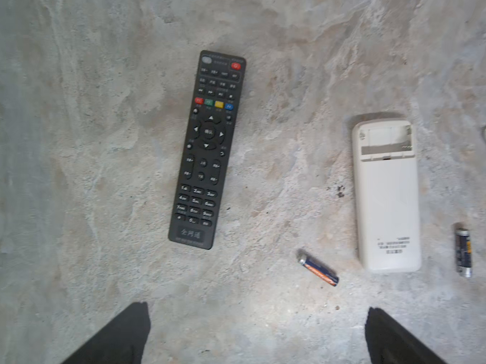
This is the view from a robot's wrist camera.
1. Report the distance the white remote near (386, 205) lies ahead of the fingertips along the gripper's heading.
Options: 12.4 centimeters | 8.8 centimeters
12.4 centimeters
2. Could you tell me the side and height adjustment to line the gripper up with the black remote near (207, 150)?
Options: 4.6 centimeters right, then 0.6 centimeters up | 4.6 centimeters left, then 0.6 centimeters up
4.6 centimeters left, then 0.6 centimeters up
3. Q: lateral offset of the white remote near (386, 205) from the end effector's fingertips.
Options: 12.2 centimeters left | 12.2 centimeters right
12.2 centimeters right
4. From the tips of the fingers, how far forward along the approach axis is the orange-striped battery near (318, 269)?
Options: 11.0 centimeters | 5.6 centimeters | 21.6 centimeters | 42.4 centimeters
11.0 centimeters
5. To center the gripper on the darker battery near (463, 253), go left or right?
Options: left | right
right
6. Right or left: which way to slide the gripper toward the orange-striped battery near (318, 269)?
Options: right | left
right
